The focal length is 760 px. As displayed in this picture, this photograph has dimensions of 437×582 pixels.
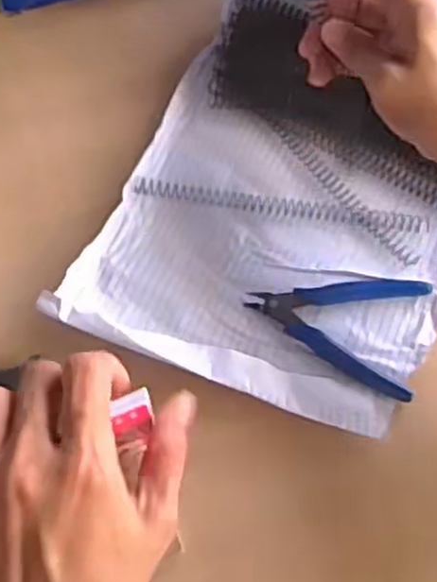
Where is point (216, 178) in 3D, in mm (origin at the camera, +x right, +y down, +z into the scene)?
(-2, -82, 555)

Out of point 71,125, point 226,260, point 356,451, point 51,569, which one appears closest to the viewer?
point 51,569

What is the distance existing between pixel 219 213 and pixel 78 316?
0.142 m

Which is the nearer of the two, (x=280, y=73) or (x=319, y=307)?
(x=319, y=307)

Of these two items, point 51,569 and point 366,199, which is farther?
point 366,199

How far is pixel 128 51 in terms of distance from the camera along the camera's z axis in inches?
23.80

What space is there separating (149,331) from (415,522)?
20.5cm

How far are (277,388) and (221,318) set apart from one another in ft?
0.208

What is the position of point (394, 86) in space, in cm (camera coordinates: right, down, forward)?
(9.6, -11.2, 41.5)

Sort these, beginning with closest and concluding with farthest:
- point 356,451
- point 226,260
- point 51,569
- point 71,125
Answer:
1. point 51,569
2. point 356,451
3. point 226,260
4. point 71,125

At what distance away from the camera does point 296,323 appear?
1.668ft

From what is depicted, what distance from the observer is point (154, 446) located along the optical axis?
1.077ft

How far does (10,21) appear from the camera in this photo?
0.615 m

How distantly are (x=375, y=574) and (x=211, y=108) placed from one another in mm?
348

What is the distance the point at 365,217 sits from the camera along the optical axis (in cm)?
54.2

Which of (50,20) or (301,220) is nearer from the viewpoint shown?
(301,220)

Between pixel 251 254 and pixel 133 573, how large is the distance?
276 mm

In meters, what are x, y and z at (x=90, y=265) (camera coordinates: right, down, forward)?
(-0.085, -0.016, 0.504)

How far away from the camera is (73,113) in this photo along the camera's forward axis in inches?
23.23

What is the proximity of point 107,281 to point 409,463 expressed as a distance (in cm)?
22.8

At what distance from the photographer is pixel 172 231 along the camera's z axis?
535 millimetres

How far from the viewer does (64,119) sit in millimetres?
588

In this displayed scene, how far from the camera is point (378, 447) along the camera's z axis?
47.7 centimetres
